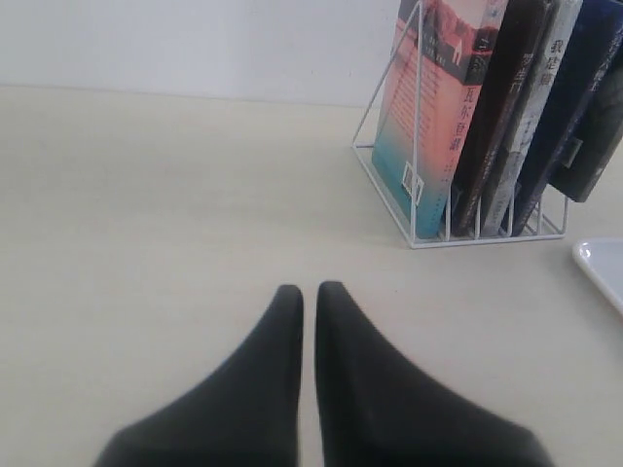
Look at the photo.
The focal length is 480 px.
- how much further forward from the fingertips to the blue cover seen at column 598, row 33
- 30.0cm
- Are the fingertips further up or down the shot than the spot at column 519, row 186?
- down
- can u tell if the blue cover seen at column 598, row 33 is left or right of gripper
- right
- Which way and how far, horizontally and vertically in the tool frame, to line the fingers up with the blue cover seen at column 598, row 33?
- right: 22.2cm, then up: 7.0cm
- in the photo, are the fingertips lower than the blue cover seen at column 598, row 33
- yes
